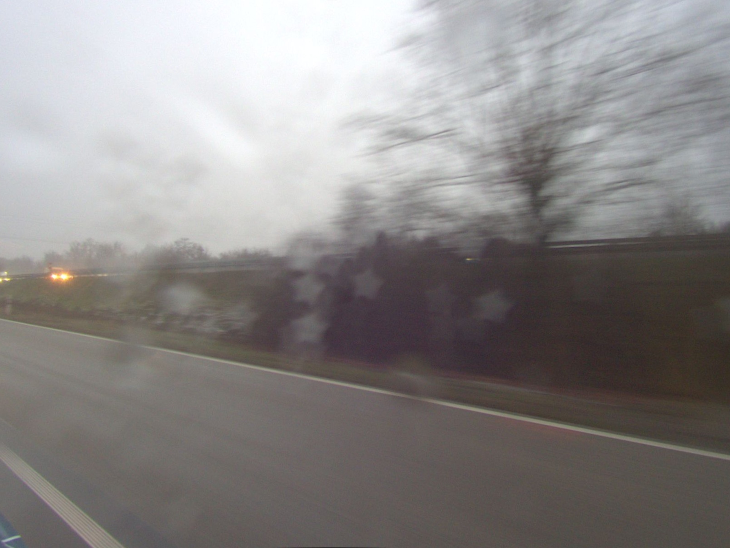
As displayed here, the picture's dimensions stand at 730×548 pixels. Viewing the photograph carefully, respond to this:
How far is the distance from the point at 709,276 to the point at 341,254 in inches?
333

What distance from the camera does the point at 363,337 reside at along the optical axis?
12157 millimetres

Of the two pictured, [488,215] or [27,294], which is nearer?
[488,215]

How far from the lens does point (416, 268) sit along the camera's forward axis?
11511 millimetres

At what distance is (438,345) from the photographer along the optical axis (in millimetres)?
10893

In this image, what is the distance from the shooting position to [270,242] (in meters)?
15.4

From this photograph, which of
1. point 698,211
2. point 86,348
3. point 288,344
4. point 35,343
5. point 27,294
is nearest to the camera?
point 698,211

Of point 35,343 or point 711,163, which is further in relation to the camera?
point 35,343

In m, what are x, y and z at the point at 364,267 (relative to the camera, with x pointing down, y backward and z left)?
(-0.18, -12.94, 0.01)

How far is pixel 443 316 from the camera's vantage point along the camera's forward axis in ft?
35.5

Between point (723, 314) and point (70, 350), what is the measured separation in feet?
43.5

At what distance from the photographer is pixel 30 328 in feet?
49.9

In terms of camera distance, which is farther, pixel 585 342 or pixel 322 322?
pixel 322 322

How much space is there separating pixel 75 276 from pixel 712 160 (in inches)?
2199

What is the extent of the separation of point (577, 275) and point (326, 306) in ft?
21.4

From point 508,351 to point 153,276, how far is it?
109 ft

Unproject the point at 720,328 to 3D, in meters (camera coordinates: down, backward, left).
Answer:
(0.97, -8.83, -6.52)

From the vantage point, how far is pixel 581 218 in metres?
12.2

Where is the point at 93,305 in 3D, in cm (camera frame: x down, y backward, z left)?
(259, -3744, 2318)

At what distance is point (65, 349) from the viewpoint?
400 inches

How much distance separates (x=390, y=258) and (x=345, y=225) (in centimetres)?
407

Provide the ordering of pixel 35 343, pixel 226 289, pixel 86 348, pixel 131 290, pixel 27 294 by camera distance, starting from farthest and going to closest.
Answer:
pixel 27 294, pixel 131 290, pixel 226 289, pixel 35 343, pixel 86 348

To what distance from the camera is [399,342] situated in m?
11.5
